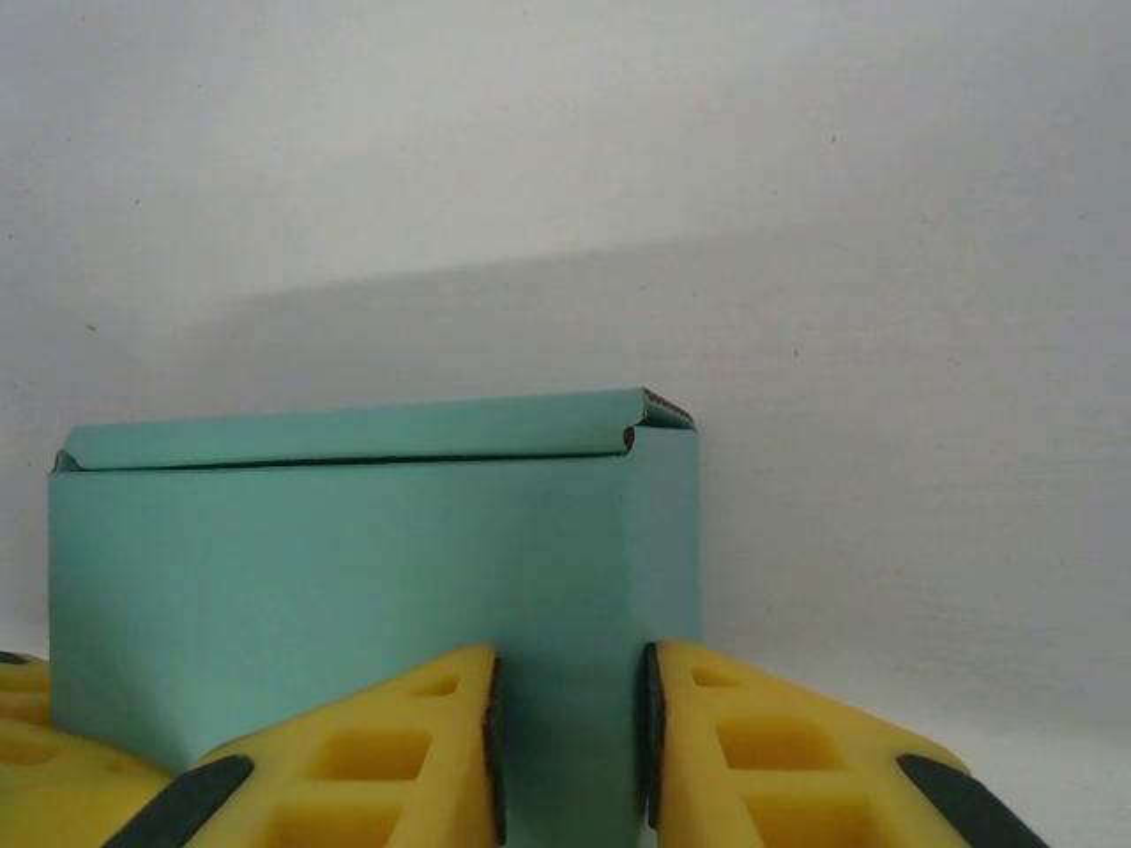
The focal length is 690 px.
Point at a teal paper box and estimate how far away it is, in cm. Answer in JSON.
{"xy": [253, 569], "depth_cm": 10.3}
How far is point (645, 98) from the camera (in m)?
0.126
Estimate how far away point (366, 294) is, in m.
0.143
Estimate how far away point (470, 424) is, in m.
0.091
